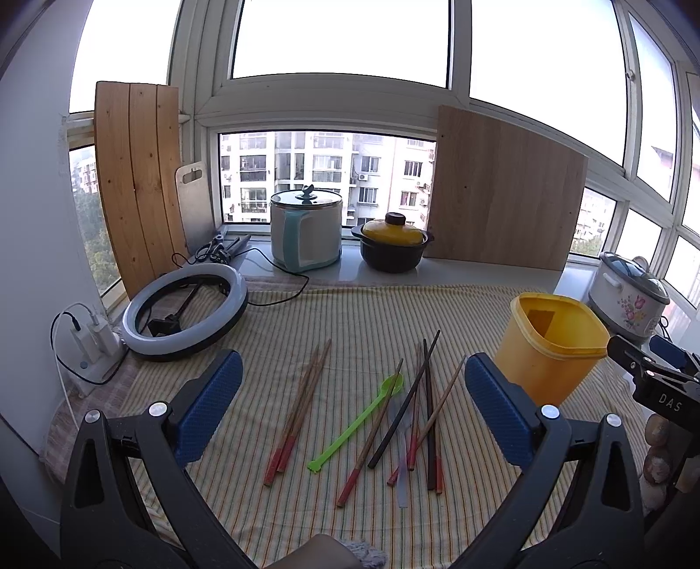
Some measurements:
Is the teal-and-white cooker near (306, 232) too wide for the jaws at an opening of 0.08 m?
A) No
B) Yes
B
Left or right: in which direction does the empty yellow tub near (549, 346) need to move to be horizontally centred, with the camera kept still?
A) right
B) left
B
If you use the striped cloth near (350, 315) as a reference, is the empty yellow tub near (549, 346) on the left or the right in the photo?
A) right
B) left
A
